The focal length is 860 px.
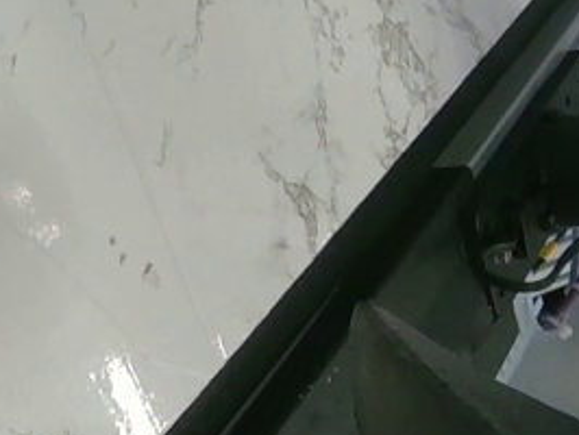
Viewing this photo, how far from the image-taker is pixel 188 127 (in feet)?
0.894

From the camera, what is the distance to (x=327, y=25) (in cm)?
33.9

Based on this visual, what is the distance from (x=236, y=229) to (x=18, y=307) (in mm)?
96

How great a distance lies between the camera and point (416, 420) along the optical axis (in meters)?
0.114

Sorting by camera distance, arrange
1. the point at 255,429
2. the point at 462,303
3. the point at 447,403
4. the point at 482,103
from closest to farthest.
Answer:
the point at 447,403 < the point at 255,429 < the point at 462,303 < the point at 482,103

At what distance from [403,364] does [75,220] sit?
0.137 m

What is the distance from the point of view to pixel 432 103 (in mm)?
416

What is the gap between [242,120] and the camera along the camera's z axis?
0.971 ft

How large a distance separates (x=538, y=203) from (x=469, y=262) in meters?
0.063

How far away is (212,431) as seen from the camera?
11.79 inches

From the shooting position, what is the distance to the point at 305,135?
32.9 cm

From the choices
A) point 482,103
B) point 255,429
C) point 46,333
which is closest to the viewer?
point 46,333

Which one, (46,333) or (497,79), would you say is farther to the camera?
(497,79)

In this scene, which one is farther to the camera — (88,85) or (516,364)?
(516,364)

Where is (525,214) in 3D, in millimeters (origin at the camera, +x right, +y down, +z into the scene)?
(120, -2, 467)

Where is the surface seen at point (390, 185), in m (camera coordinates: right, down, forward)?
(0.045, -0.014, 0.406)

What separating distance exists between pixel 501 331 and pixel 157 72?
291mm

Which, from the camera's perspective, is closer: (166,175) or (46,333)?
(46,333)

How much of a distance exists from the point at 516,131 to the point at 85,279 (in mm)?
314

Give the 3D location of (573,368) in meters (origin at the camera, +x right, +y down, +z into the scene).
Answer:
(0.181, 0.098, 0.585)

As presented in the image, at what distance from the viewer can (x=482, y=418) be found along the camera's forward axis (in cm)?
9.8

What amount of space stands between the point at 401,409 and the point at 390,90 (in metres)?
0.277

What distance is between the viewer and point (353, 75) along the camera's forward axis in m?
0.357
